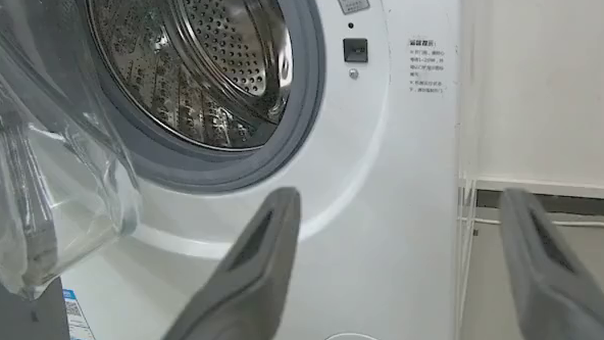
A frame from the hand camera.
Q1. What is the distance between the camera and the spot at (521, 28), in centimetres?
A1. Approximately 84.3 cm.

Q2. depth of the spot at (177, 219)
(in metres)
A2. Approximately 0.626 m.

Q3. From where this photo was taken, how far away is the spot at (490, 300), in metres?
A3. Approximately 0.799 m.

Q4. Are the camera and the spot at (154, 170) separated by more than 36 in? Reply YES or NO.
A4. NO.

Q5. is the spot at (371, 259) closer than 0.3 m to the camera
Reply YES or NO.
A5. NO.

